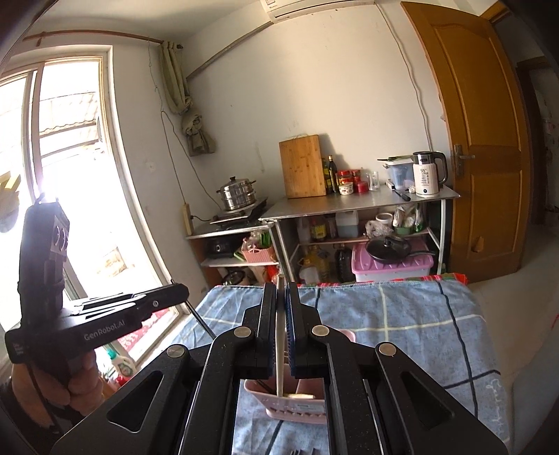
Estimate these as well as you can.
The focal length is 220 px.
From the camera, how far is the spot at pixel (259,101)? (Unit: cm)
About 145.7 cm
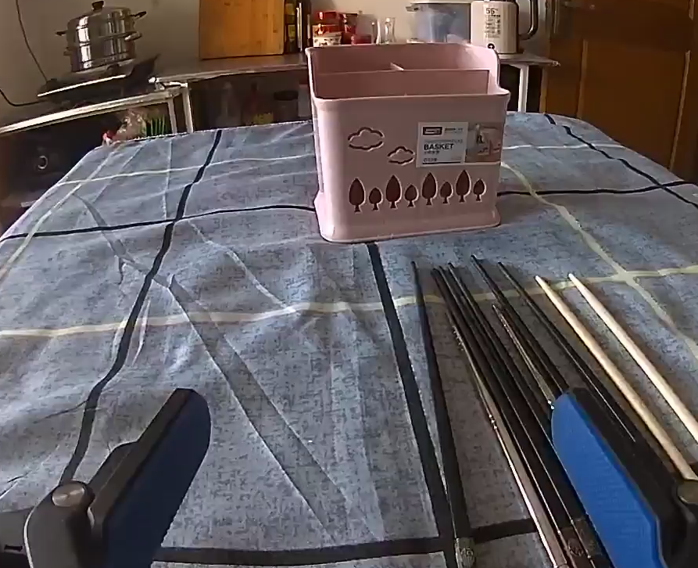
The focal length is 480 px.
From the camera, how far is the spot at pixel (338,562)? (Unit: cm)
About 15.9 cm
